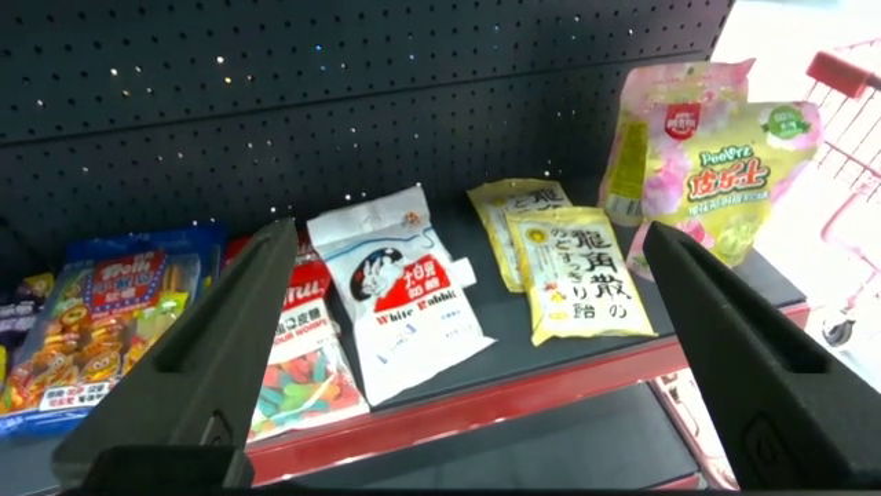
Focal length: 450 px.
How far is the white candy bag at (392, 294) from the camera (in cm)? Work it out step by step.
True size ≈ 14.5 cm
Endpoints: (347, 311), (469, 268)
Size in pixels = √((469 − 347)² + (311 − 268)²) = 129 px
Depth = focal length × true size / size in pixels = 450 × 14.5 / 129 = 50.6 cm
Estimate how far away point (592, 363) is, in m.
0.471
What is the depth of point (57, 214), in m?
0.516
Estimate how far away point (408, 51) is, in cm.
50.9
